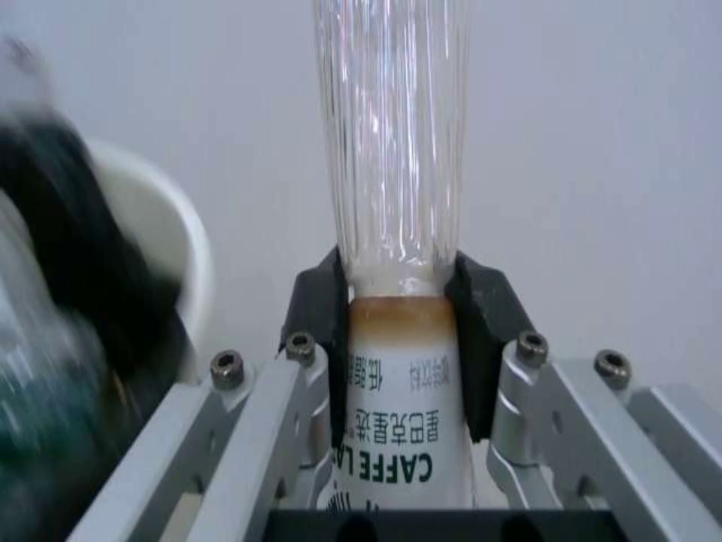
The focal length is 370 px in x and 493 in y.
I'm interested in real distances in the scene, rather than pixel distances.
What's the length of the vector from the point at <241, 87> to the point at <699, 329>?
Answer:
~53.3 cm
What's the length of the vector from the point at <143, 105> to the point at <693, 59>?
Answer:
~66.5 cm
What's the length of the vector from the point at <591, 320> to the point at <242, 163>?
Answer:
~44.7 cm
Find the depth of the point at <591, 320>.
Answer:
~36.3 cm
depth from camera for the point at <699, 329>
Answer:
~32.6 cm
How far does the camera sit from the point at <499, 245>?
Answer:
~38.5 cm
